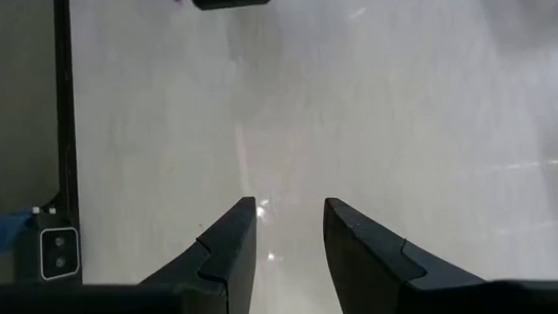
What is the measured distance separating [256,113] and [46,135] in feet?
0.728

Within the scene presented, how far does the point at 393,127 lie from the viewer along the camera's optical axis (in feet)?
1.041

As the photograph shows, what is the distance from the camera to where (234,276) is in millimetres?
61

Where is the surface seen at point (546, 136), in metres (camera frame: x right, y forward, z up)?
(0.241, 0.309, 0.018)

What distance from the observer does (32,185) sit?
0.326 meters

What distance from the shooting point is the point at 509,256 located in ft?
0.957

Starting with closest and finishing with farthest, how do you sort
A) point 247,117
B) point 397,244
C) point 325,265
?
point 397,244, point 325,265, point 247,117

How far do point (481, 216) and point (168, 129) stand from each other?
0.301m

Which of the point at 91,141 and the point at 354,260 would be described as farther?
the point at 91,141

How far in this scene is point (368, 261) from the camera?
0.073m

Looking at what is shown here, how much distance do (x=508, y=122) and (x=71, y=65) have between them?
0.440 metres

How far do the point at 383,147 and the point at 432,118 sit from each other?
0.054m

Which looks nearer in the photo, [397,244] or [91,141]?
[397,244]

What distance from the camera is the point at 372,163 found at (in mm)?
312

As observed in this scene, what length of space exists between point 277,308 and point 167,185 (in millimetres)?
153

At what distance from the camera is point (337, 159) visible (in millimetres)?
314

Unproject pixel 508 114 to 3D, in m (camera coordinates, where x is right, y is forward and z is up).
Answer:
(0.211, 0.314, 0.039)

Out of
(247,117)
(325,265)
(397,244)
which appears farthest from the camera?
(247,117)

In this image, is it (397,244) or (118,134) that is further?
(118,134)

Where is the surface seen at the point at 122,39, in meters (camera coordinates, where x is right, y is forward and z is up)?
(-0.168, 0.350, 0.126)

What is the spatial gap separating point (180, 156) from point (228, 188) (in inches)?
2.28

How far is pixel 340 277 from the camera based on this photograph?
0.299 feet

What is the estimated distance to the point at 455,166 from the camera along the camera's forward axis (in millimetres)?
308
